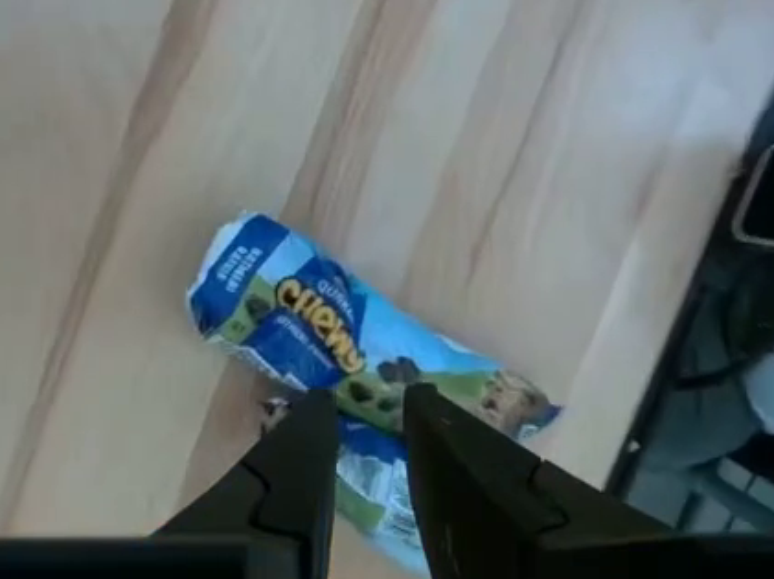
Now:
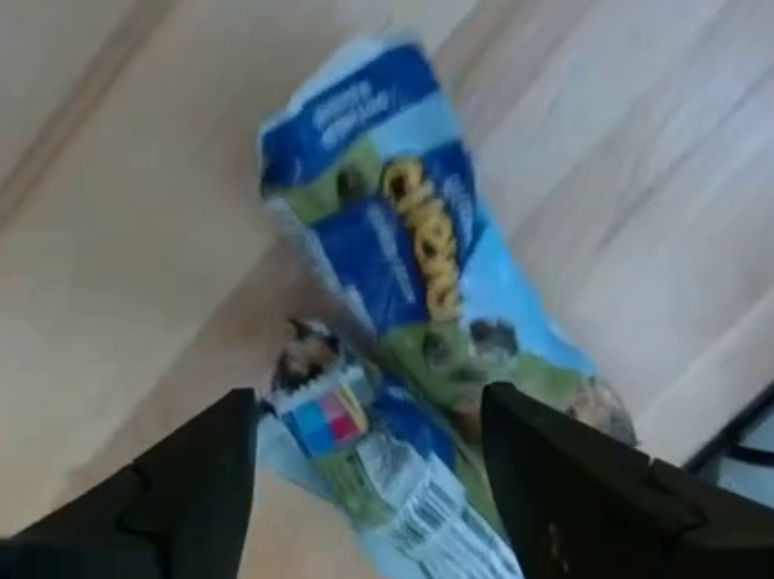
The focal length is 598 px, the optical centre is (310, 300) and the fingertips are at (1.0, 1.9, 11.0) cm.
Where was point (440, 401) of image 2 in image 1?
[380, 425]
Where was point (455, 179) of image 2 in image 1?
[323, 281]
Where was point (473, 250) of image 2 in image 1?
[362, 317]
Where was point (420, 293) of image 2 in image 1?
[332, 360]
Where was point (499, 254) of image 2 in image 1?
[387, 311]
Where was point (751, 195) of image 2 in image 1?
[572, 191]
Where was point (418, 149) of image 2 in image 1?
[291, 272]
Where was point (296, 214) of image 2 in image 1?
[230, 340]
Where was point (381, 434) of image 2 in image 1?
[347, 456]
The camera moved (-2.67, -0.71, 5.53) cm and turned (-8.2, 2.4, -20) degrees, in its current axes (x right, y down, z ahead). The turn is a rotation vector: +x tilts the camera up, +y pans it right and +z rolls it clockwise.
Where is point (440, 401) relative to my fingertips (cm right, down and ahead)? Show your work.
Match in image 1: (380, 425)
Lens distortion: small
Without the rotation = (380, 425) rotated by (8.2, -2.4, 20) degrees = (323, 351)
Disparity in x = 323 − 440 = -117 px
Pixels from centre = 323 − 310 = 13 px
Depth = (focal length × move right − pixels from centre × move ahead) ÷ disparity = (598 × (-2.67) − 13 × 5.53) ÷ (-117) = (-1596.66 − 71.89) ÷ (-117) = -1668.55 ÷ (-117) = 14.3 cm
Right of the camera = (x − centre x) × depth ÷ focal length = (440 − 310) × 14.3 ÷ 598 = 3.1 cm
Down from the camera = (y − centre y) × depth ÷ focal length = (401 − 300) × 14.3 ÷ 598 = 2.4 cm
From the fingertips = (right, down, depth) − fingertips = (3.1, 2.4, 14.3) − (1.0, 1.9, 11.0) = (2.1, 0.5, 3.3) cm
Between the fingers? no
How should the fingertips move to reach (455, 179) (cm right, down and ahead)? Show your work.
Match in image 1: (323, 281)
Lens distortion: small
Without the rotation = (323, 281) rotated by (8.2, -2.4, 20) degrees = (319, 197)
Disparity in x = 319 − 455 = -136 px
Pixels from centre = 319 − 310 = 9 px
Depth = (focal length × move right − pixels from centre × move ahead) ÷ disparity = (598 × (-2.67) − 9 × 5.53) ÷ (-136) = (-1596.66 − 49.77) ÷ (-136) = -1646.43 ÷ (-136) = 12.1 cm
Right of the camera = (x − centre x) × depth ÷ focal length = (455 − 310) × 12.1 ÷ 598 = 2.9 cm
Down from the camera = (y − centre y) × depth ÷ focal length = (179 − 300) × 12.1 ÷ 598 = -2.4 cm
From the fingertips = (right, down, depth) − fingertips = (2.9, -2.4, 12.1) − (1.0, 1.9, 11.0) = (1.9, -4.3, 1.1) cm
Between the fingers? no
